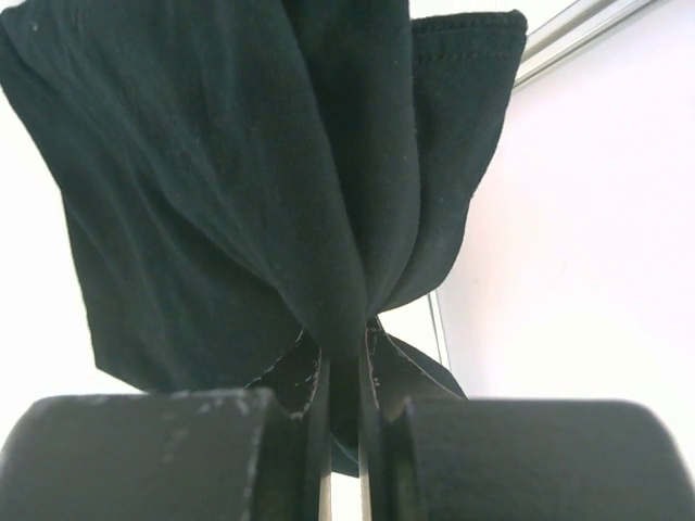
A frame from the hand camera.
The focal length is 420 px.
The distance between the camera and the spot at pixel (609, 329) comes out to 37.1 cm.
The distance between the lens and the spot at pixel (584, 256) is 38.3 cm.
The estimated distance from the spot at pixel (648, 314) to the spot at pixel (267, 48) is 38.1 cm.
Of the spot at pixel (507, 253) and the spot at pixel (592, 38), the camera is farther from the spot at pixel (507, 253).
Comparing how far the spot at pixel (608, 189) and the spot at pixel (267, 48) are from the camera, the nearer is the spot at pixel (267, 48).
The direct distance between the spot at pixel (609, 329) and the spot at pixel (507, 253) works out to 12.2 cm.
